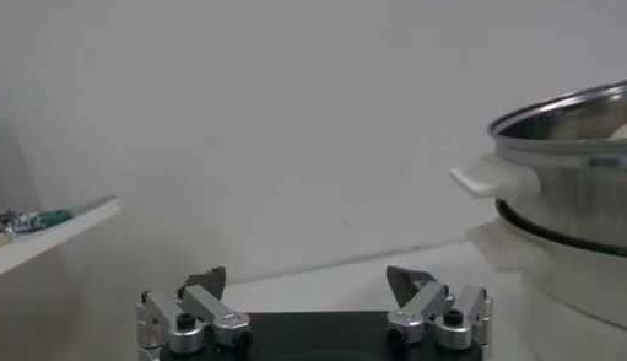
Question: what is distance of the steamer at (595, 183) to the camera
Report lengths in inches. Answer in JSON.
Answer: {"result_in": 10.2}

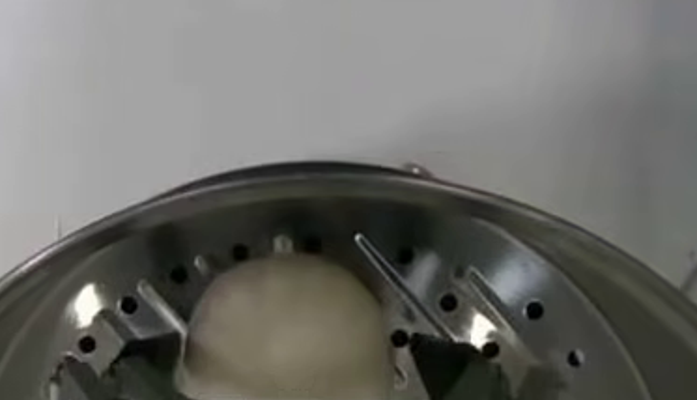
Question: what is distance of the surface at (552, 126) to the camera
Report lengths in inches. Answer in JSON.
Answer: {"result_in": 15.5}

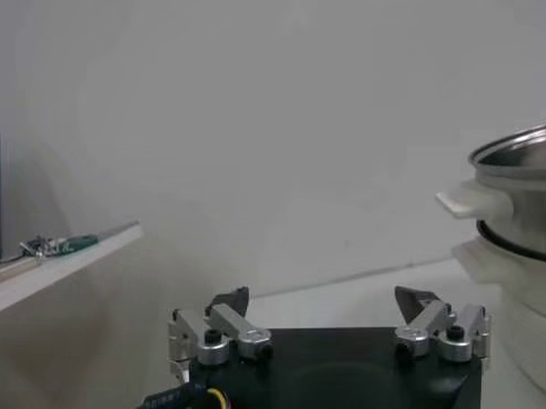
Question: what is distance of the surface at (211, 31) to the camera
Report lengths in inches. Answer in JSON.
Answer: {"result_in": 25.9}

